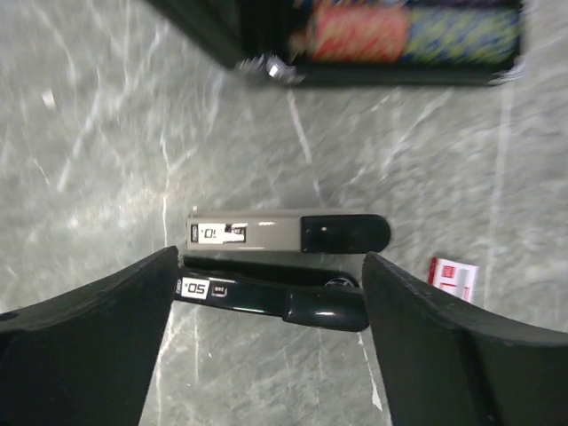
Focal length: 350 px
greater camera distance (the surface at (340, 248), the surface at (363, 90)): The surface at (363, 90)
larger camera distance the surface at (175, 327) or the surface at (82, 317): The surface at (175, 327)
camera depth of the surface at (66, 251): 26.4 cm
